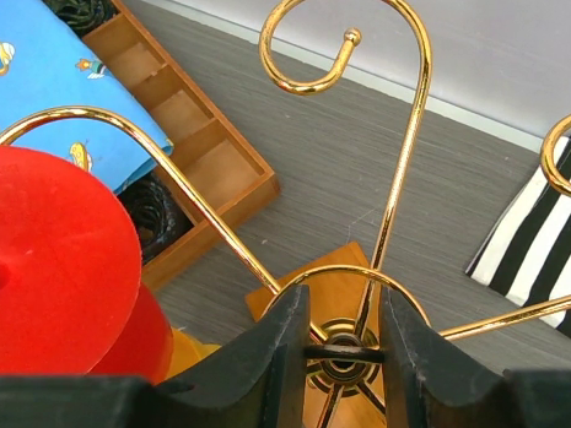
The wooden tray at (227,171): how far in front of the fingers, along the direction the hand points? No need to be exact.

Around 0.30 m forward.

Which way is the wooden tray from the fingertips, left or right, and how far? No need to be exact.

0.13 m to the left to line up with the wooden tray.

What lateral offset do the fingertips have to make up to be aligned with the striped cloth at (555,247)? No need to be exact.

Just about 0.21 m to the right.

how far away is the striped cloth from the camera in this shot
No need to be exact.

0.48 m from the camera.

